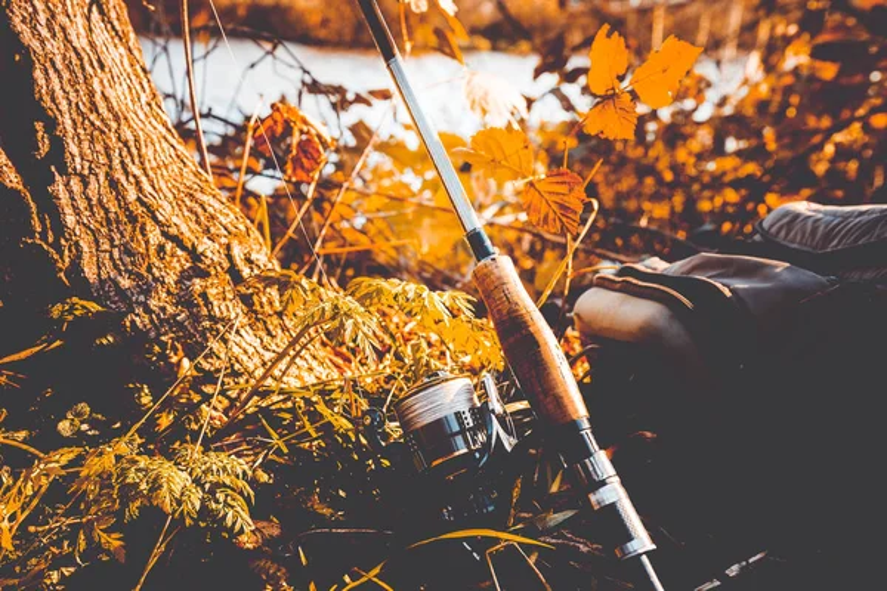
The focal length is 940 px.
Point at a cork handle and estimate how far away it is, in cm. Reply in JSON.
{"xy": [529, 343], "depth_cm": 64.7}
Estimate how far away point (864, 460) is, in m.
0.666
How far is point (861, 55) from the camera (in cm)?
114.0
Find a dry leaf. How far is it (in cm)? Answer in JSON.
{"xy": [293, 141], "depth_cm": 89.3}
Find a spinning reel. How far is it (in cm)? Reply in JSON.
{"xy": [450, 448], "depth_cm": 62.5}
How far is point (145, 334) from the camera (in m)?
0.706
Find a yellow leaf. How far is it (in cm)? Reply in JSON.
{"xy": [664, 71], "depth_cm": 70.2}
